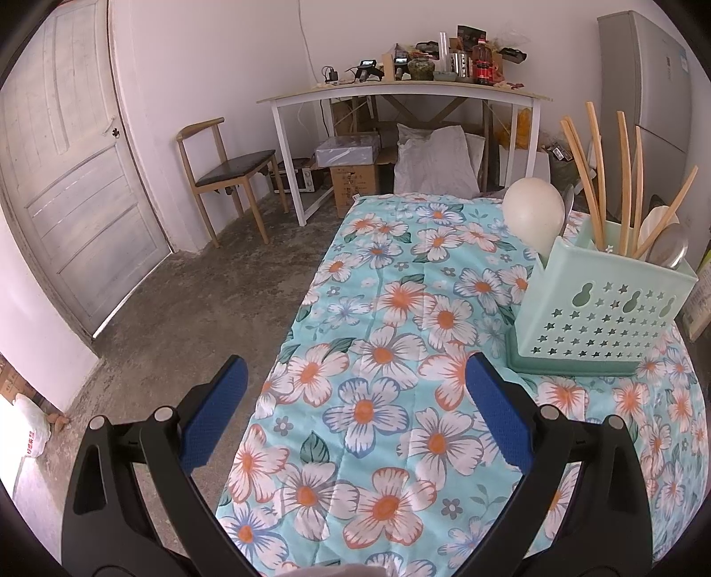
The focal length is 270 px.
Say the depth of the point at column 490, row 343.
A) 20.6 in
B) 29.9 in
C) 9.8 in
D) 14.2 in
C
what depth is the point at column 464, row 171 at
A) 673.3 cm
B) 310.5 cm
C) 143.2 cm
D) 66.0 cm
C
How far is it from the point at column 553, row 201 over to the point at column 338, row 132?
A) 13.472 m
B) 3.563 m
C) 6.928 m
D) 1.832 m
D
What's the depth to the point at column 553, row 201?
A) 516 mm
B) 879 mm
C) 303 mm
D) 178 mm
D
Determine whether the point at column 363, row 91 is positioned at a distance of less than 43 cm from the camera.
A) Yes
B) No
B
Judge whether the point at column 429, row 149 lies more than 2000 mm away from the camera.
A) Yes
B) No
B
